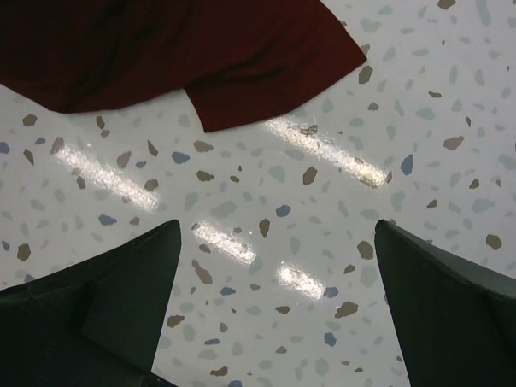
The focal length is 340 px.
The maroon t-shirt at <171, 45>: how far in front of the fingers, along the direction the hand points? Give it in mm. Use a full sentence.

Depth-wise, along the approach, the maroon t-shirt at <171, 45> lies in front of the fingers by 243mm.

Q: lateral offset of the maroon t-shirt at <171, 45> from the end effector's fingertips. Give it in mm. Use a full sentence.

For the fingers to line up with the maroon t-shirt at <171, 45>, the hand should shift 109mm to the left.

